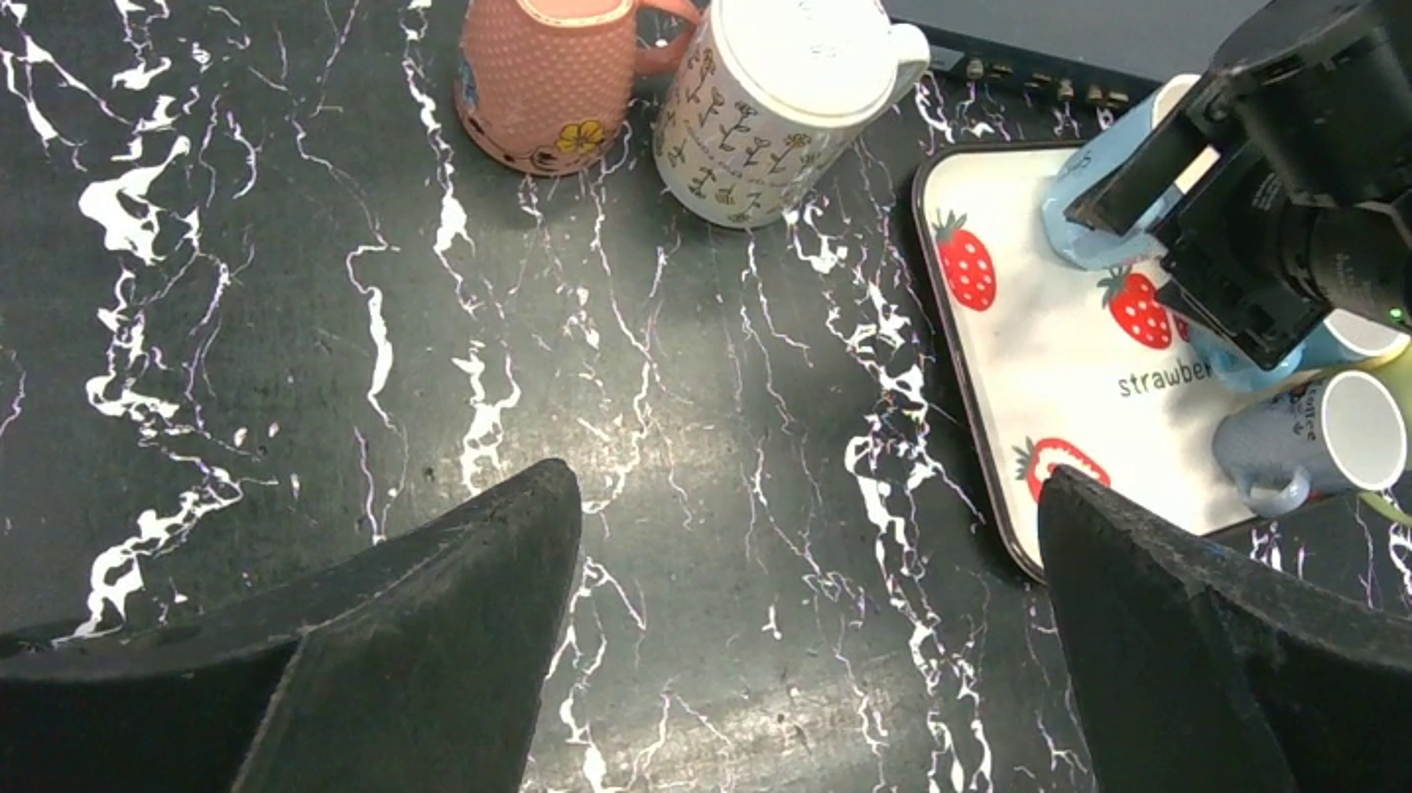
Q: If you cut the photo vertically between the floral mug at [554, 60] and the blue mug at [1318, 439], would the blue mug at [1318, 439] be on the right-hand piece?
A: yes
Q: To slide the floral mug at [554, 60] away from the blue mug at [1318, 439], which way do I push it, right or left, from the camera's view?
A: left
